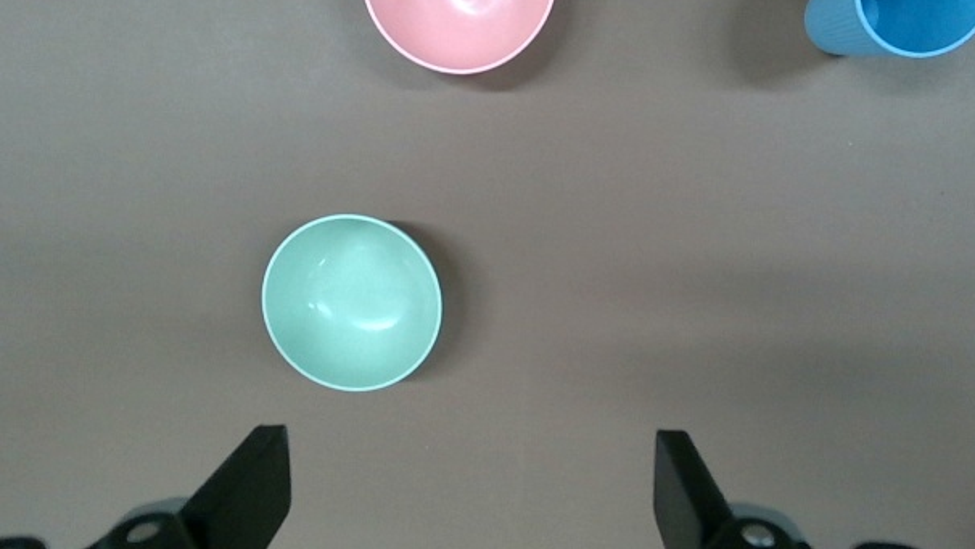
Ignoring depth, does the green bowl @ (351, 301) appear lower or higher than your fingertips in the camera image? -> The green bowl @ (351, 301) is higher in the camera image.
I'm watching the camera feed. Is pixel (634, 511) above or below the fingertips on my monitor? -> Pixel (634, 511) appears below the fingertips in the picture.
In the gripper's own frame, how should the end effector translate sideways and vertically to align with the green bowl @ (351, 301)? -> Move 12.2 cm to the left and 4.9 cm down.
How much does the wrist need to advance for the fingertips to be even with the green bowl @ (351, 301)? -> About 34.1 cm along the axis.
